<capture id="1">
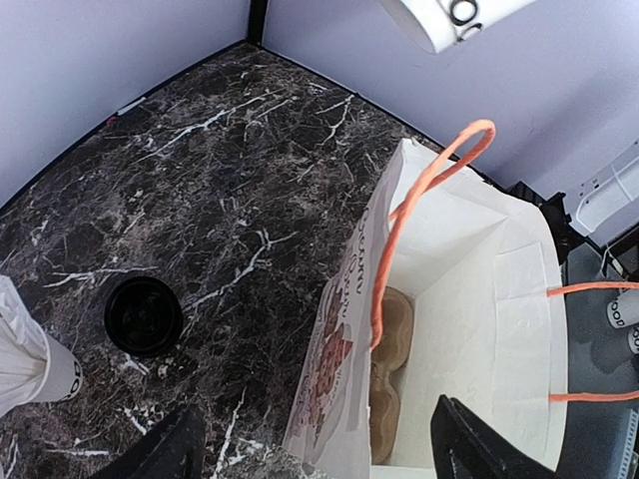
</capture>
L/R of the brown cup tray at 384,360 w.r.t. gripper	right
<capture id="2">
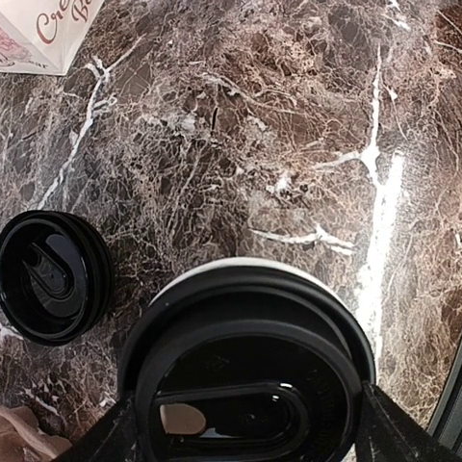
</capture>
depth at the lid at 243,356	0.085 m
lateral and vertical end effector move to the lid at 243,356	left by 0.003 m, then up by 0.022 m
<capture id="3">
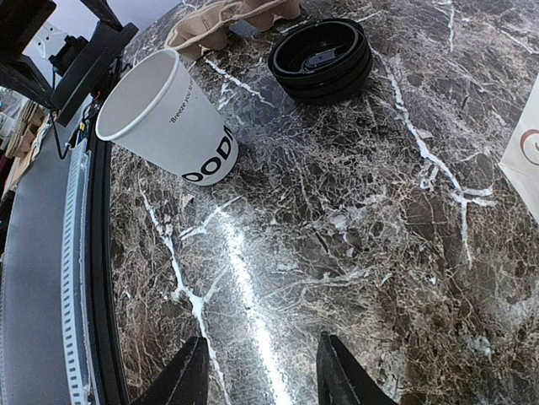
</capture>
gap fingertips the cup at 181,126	0.160 m
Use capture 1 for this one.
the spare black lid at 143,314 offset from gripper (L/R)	left by 0.195 m
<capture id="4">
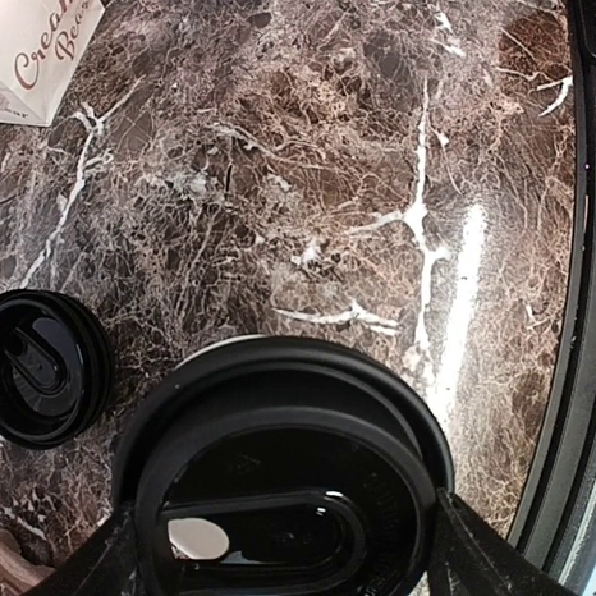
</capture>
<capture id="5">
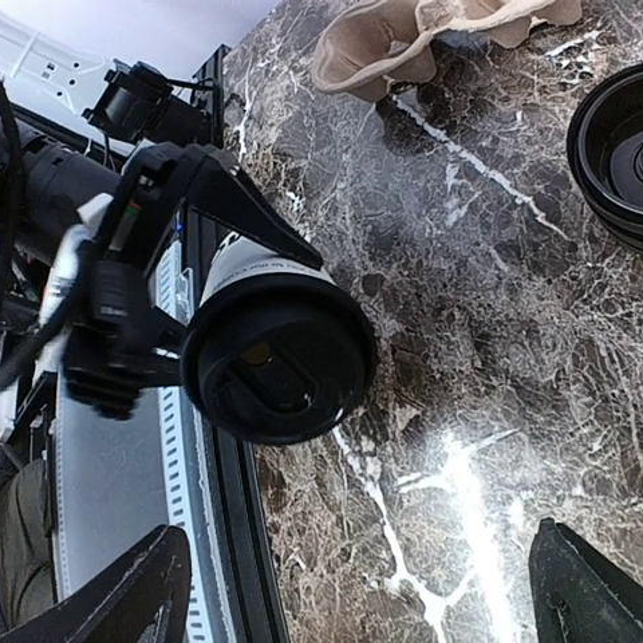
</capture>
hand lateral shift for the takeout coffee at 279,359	left by 0.032 m
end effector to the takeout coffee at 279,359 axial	0.095 m
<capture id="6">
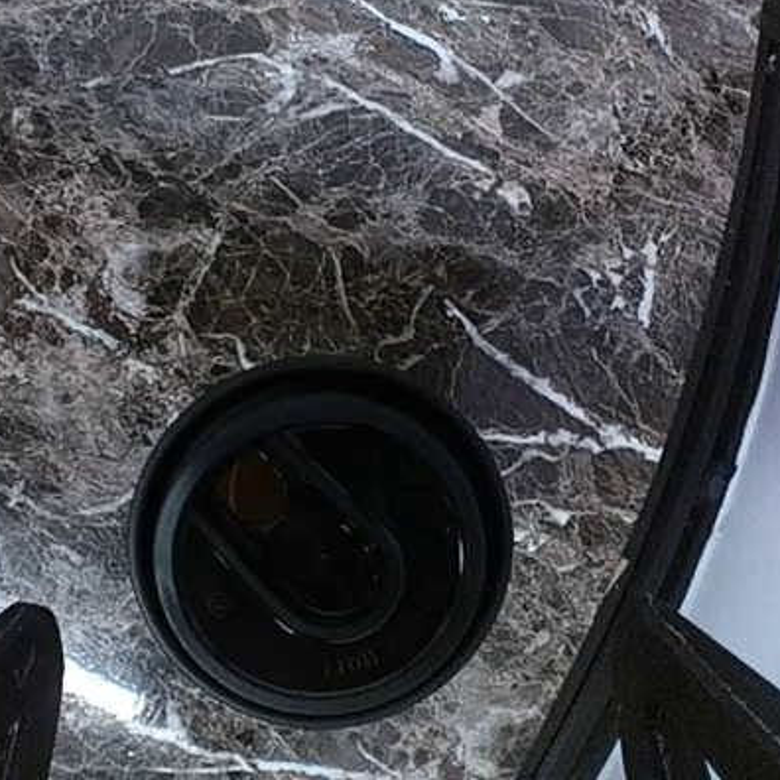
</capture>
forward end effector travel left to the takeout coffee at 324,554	0.038 m
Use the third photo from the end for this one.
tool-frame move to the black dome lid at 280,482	left by 0.003 m, then up by 0.016 m, then back by 0.000 m
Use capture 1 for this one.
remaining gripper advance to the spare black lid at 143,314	0.225 m
